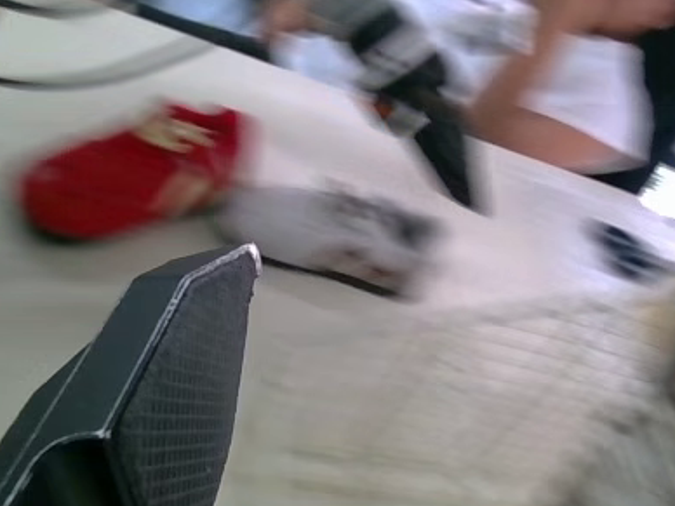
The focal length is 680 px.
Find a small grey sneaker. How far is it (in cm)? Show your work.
Position in the image: (369, 244)
Opposite edges: (312, 274), (335, 192)
Apparent size = sqrt((335 - 312)**2 + (274 - 192)**2) = 85 px
Real size ~ 6.4 cm
Distance from the camera = focal length * real size / apparent size = 680 * 6.4 / 85 = 51.2 cm
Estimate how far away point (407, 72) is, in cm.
36.7
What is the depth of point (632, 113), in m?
1.012
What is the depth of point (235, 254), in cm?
9.7
